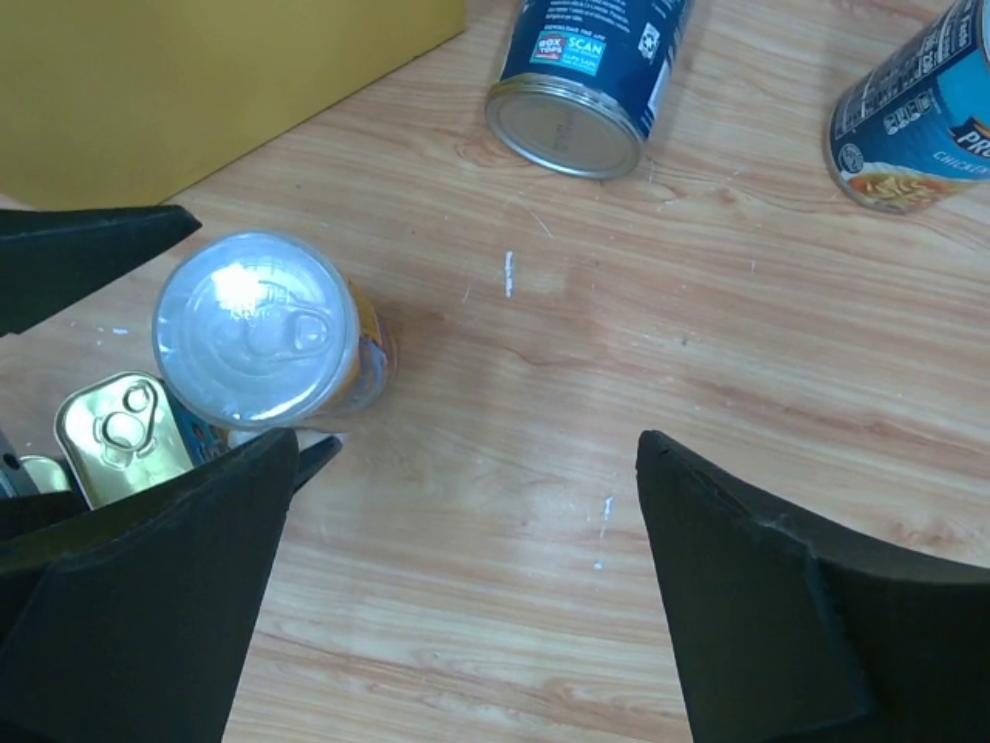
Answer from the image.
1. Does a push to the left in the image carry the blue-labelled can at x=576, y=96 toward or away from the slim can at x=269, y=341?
toward
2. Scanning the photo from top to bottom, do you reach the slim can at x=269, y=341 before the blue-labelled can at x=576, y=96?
no
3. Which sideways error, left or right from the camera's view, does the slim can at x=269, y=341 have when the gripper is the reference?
left
